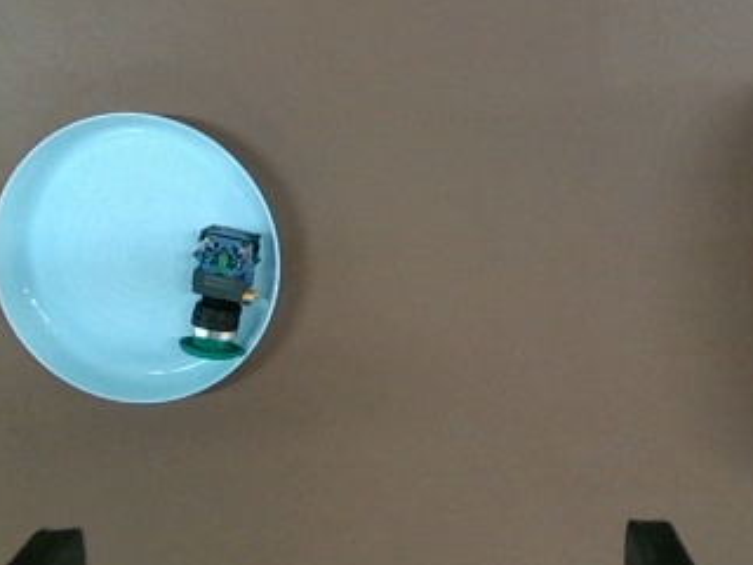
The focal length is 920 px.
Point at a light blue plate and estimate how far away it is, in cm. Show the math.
Location: (100, 215)
Opposite edges: (135, 114), (135, 401)
Size in pixels = 401 - 114 = 287 px
Real size ≈ 18.3 cm
Depth = focal length · real size / size in pixels = 920 · 18.3 / 287 = 58.7 cm
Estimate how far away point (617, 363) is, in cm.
57.6
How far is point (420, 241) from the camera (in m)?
0.574
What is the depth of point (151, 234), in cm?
58.0
